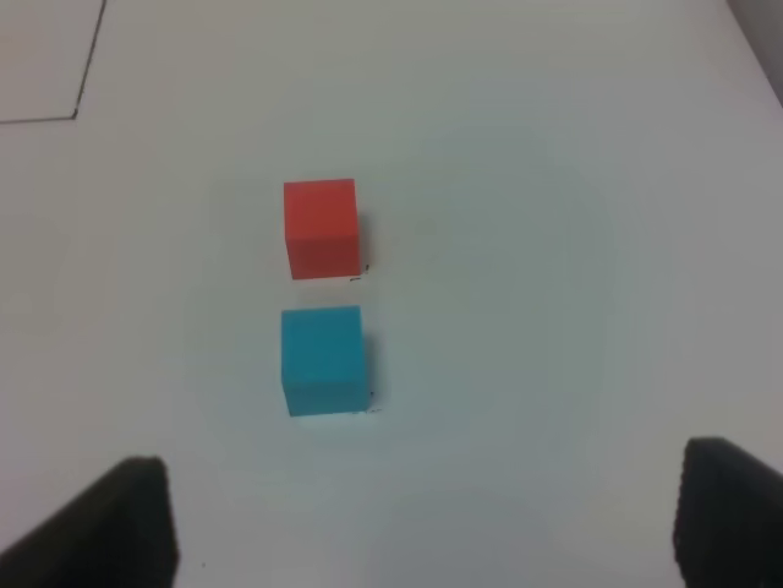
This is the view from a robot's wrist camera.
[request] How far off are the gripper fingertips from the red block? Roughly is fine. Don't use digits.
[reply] twelve inches
